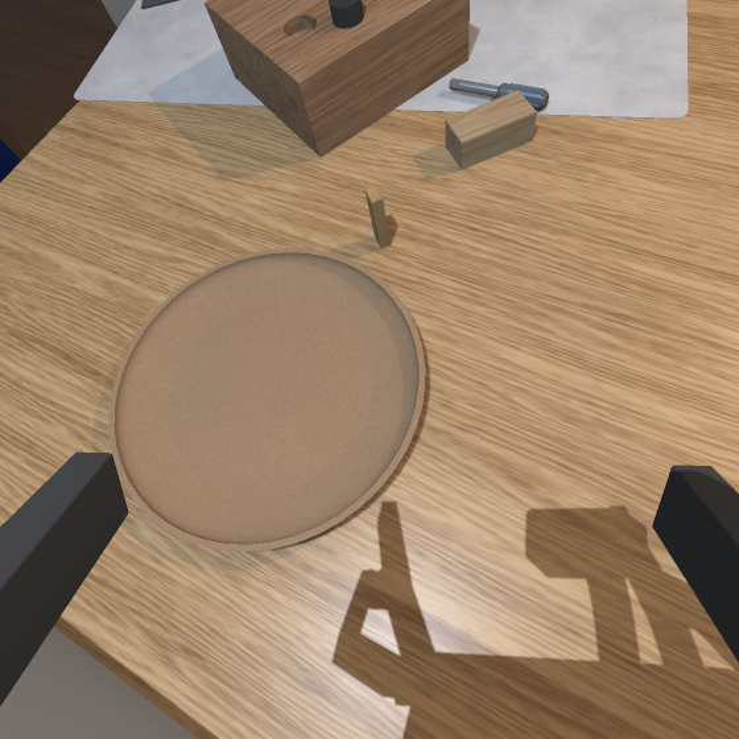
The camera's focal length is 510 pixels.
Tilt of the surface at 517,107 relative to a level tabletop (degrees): 0 deg
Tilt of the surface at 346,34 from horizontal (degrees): 1 deg
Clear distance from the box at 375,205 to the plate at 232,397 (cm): 3 cm
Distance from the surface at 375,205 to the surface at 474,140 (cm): 12 cm
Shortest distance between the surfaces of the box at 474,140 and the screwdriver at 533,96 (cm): 1 cm
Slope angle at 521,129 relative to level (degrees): 90 deg
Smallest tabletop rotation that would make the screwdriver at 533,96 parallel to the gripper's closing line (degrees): 25 deg
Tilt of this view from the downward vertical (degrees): 27 deg
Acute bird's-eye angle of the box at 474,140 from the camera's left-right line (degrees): 22 deg
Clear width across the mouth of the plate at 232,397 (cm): 23 cm
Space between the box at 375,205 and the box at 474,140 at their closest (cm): 9 cm
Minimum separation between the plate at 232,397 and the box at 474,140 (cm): 14 cm
